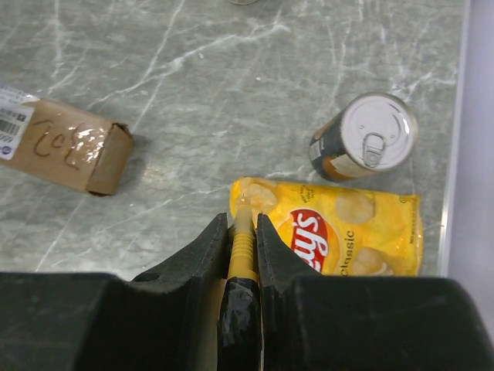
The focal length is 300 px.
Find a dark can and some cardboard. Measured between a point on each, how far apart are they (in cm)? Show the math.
Dark can: at (369, 138), depth ≈ 27.6 cm
Cardboard: at (71, 147), depth ≈ 28.5 cm
Difference in the image plane ≈ 27.8 cm
Depth difference = 28.5 - 27.6 = 0.9 cm
Straight-line distance = √(difference in the image plane² + depth difference²) = √(27.8² + 0.9²) = 27.8 cm
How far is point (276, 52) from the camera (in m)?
0.387
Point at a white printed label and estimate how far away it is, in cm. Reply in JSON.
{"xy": [16, 116], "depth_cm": 28.3}
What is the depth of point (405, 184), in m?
0.388
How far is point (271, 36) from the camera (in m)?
0.389
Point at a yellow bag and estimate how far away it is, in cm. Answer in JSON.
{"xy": [347, 232], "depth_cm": 34.8}
